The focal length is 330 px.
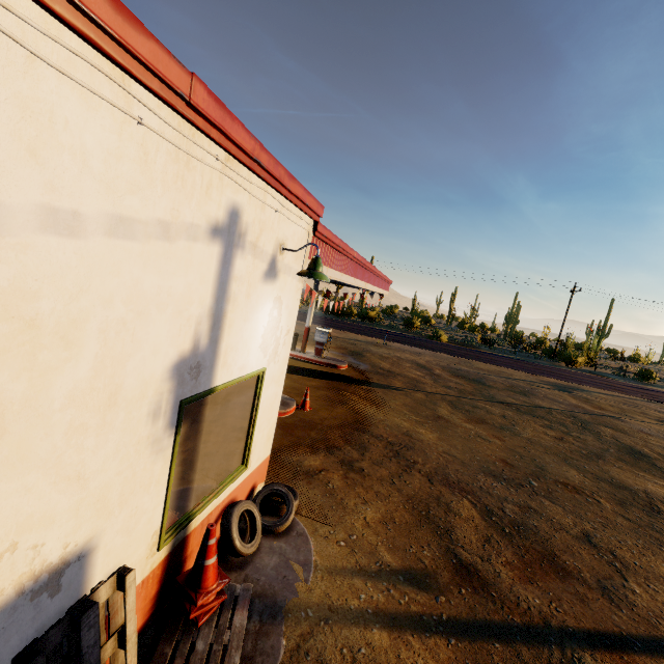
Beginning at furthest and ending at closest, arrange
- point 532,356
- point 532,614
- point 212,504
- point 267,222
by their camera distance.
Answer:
point 532,356 → point 532,614 → point 212,504 → point 267,222

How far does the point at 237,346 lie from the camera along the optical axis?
3852 millimetres

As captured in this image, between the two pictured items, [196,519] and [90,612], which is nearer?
[90,612]

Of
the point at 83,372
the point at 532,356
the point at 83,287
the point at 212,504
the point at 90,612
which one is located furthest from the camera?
the point at 532,356

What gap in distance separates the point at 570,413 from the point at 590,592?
1246 cm

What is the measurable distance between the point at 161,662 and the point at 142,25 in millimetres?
4962

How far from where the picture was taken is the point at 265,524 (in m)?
4.99

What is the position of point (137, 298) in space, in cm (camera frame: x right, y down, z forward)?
(-138, -24, 236)

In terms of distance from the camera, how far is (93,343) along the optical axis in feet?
6.94

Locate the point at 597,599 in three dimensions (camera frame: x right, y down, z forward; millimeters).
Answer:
(4073, 4105, 5102)

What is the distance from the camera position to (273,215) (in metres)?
3.95

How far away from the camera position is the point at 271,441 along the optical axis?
18.8ft

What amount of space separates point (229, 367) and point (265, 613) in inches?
114

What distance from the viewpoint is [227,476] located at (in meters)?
4.54

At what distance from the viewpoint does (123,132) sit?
6.50 feet

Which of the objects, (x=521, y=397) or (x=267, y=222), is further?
(x=521, y=397)

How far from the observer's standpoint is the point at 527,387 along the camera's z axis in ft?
63.2

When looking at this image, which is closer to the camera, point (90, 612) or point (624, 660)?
point (90, 612)

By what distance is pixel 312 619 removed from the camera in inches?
153

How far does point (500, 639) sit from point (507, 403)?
1296 cm

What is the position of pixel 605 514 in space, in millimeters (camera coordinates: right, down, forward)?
(6256, 4167, 7598)

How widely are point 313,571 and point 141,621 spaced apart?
2.11 metres

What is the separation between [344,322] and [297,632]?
3187 cm
